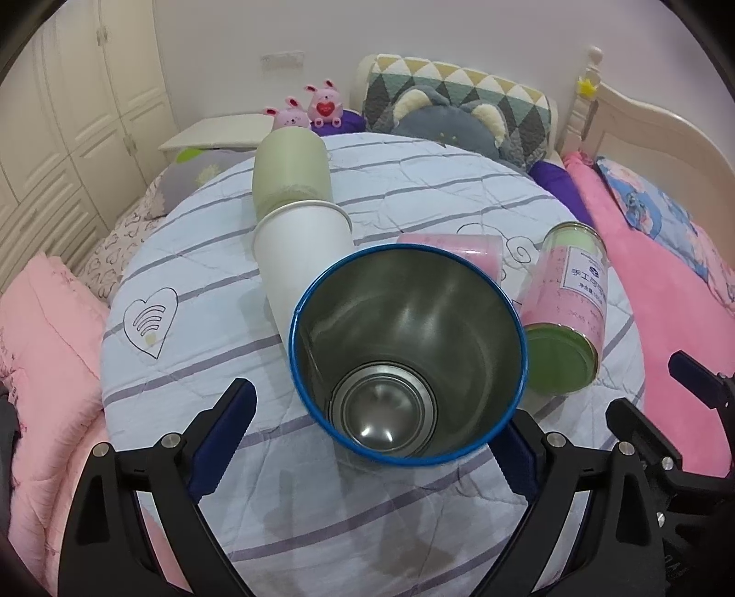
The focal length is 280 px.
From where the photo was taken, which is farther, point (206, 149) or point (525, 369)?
point (206, 149)

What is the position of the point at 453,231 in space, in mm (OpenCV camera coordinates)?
(89, -68, 259)

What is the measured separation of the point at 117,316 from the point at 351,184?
11.27 inches

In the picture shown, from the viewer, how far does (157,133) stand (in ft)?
4.067

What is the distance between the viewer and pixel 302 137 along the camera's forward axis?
0.780 feet

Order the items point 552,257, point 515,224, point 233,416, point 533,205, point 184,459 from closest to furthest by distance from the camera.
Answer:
point 184,459 → point 233,416 → point 552,257 → point 515,224 → point 533,205

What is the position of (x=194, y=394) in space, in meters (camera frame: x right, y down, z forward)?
(-0.113, 0.063, 0.161)

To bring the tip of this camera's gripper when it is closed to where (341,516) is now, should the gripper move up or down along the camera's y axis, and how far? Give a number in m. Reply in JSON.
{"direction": "down", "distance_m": 0.085}

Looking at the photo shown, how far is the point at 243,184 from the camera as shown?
309 millimetres

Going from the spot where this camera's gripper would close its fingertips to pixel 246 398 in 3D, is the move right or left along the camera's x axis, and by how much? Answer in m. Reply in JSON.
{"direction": "left", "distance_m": 0.045}

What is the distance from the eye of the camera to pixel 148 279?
8.62 inches

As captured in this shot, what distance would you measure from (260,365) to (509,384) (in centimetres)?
15.3

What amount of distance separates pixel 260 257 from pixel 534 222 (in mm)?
294

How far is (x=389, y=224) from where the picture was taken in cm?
26.3

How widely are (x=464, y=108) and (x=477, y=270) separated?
0.906m

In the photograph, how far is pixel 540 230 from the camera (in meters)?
0.270

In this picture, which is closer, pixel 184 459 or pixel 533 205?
pixel 184 459

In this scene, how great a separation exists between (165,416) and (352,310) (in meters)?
0.160

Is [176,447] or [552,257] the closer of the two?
[176,447]

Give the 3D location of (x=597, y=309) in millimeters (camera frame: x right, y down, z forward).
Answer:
(147, 5, 131)

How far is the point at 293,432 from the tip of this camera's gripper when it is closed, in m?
0.064

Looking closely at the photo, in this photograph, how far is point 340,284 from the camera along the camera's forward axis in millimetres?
90

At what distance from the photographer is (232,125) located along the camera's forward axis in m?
1.121

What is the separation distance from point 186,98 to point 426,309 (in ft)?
6.593

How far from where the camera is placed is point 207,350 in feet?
0.594

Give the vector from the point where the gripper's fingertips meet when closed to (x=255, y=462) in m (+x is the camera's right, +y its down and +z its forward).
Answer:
(-0.062, 0.061, 0.009)

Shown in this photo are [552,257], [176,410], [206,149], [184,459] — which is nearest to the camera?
[184,459]
